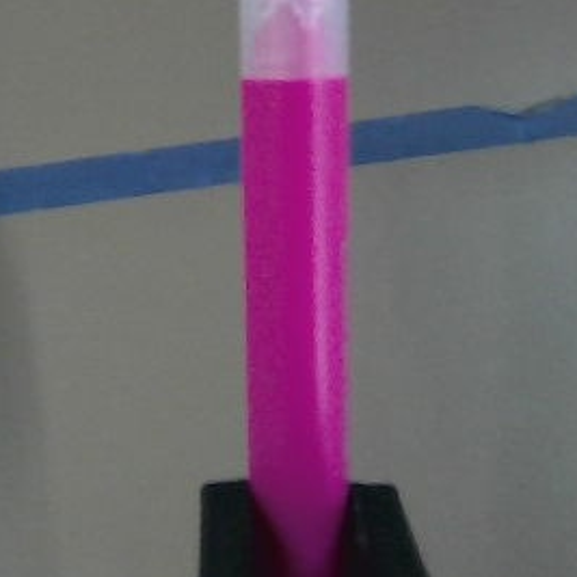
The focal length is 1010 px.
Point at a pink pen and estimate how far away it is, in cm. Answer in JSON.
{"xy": [294, 65], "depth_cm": 13.6}
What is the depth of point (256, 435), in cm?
14.5
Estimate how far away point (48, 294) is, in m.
0.220
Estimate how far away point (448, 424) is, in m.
0.231
